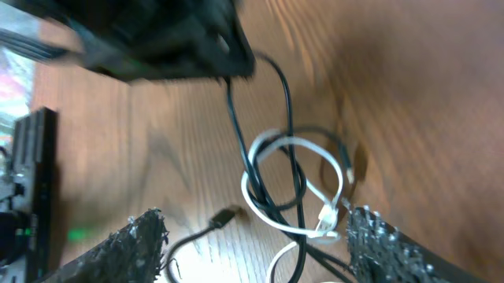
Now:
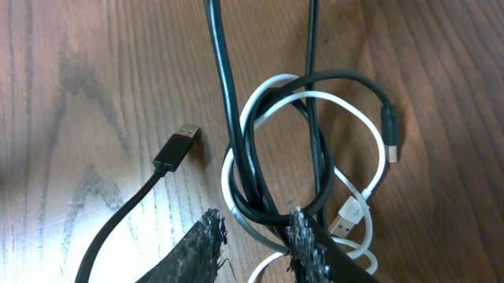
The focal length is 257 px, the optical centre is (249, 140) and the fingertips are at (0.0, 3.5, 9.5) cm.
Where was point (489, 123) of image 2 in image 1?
[420, 152]
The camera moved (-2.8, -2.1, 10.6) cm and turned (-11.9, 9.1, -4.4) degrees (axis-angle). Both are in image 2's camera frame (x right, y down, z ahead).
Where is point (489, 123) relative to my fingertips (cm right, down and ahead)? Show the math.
Match in image 1: (420, 152)
Lens distortion: small
Corrected for the turn = (420, 152) rotated by (11.9, -9.1, 4.4) degrees = (368, 110)
Parallax in x = 368 - 489 = -121 px
Pixels from centre = 368 - 249 = 119 px
Depth = (focal length × move right - pixels from centre × move ahead) / parallax = (257 × (-2.8) - 119 × 10.6) / (-121) = (-719.6 - 1261.4) / (-121) = -1981 / (-121) = 16.4 cm
Right of the camera ≈ 15.5 cm
Down from the camera ≈ -1.1 cm
From the fingertips = (right, down, depth) - fingertips = (15.5, -1.1, 16.4) - (0.0, 3.5, 9.5) = (15.5, -4.6, 6.9) cm
Between the fingers? no
